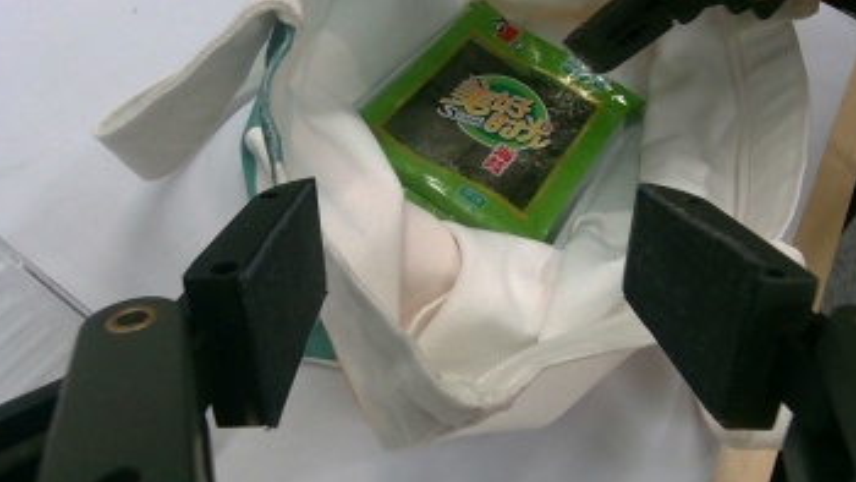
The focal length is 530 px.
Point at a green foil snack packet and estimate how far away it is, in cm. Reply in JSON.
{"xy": [495, 118], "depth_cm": 27.1}
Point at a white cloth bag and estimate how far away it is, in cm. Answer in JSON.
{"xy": [480, 324], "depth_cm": 19.0}
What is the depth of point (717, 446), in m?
0.231
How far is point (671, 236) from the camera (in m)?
0.097
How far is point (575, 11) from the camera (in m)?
0.335
